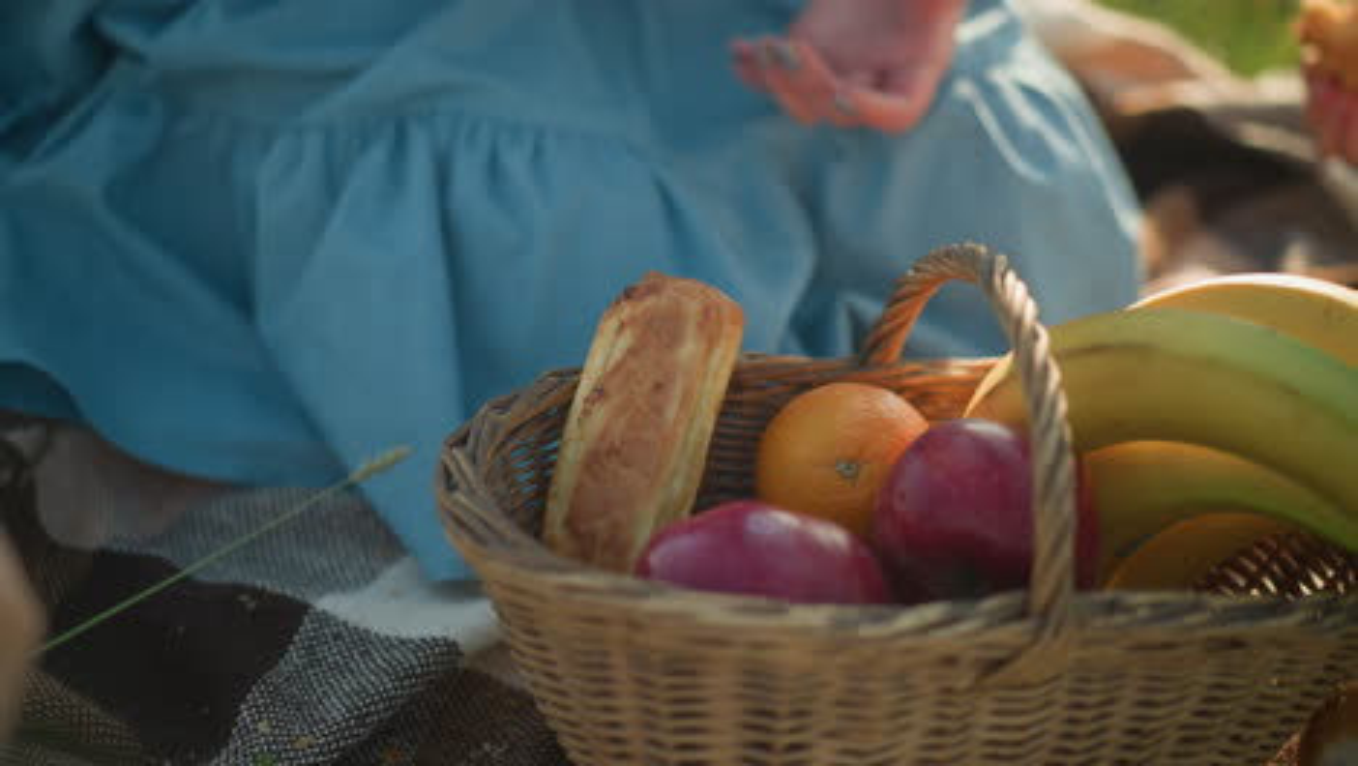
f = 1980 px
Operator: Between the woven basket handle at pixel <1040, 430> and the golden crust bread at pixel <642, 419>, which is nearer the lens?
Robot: the woven basket handle
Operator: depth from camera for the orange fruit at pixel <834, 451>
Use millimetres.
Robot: 815 mm
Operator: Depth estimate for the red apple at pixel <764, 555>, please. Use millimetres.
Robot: 707 mm
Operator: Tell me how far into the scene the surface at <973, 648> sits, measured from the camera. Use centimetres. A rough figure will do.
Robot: 68 cm
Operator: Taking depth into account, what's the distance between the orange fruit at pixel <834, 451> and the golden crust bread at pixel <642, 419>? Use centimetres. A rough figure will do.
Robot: 8 cm
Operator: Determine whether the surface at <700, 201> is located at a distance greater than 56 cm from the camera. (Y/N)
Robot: Y
